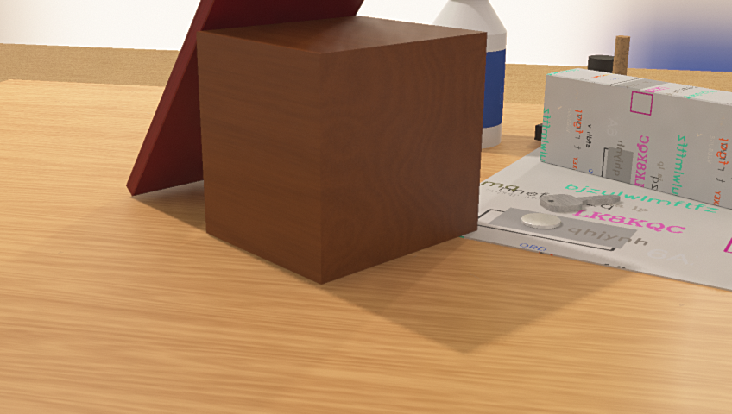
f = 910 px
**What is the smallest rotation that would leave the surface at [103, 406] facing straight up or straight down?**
approximately 0 deg

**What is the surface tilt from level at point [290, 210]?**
approximately 90 deg

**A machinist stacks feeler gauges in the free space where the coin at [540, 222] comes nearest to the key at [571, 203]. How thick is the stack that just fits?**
approximately 10 mm

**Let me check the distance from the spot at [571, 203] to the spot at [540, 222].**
approximately 35 mm

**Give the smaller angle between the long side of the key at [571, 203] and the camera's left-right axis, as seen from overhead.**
approximately 16 deg

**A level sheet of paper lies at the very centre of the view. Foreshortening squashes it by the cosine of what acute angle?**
approximately 72 deg

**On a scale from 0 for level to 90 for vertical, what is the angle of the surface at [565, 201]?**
approximately 1 deg

